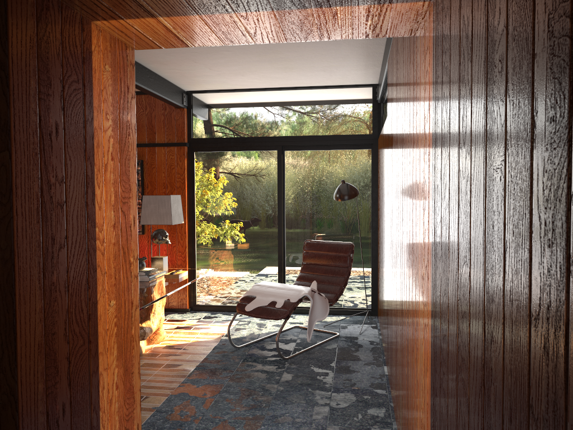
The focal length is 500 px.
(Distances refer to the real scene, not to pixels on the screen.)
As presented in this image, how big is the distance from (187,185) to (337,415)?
3491 mm

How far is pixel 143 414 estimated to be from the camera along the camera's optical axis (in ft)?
10.1

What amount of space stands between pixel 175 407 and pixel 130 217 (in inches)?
68.6

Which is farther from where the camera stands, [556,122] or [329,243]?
[329,243]

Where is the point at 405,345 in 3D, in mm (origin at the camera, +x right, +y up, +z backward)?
(572, -625, -2385)

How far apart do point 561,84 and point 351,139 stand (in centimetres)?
501

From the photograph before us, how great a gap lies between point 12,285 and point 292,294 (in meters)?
3.09

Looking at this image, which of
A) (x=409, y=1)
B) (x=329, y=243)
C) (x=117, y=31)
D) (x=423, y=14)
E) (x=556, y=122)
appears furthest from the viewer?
(x=329, y=243)

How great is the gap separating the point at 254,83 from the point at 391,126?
8.14ft

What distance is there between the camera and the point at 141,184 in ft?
18.9

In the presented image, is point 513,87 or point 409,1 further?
point 409,1

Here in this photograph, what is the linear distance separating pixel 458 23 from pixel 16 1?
1122 mm

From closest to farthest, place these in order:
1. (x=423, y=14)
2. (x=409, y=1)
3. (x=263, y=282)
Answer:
(x=409, y=1) < (x=423, y=14) < (x=263, y=282)

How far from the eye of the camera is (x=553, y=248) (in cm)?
58

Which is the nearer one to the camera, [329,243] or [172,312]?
[329,243]

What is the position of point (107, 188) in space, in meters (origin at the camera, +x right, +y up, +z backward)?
(-0.64, 0.10, -1.78)

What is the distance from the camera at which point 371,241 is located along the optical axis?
559cm

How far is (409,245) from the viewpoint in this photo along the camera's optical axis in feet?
7.16

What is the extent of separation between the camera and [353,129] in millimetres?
5528

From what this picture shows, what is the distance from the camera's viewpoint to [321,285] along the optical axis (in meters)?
4.92

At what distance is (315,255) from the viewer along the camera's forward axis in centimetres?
513

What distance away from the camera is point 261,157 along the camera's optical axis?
18.7 feet

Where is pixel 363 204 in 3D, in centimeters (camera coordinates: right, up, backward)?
(87, 12, -559)
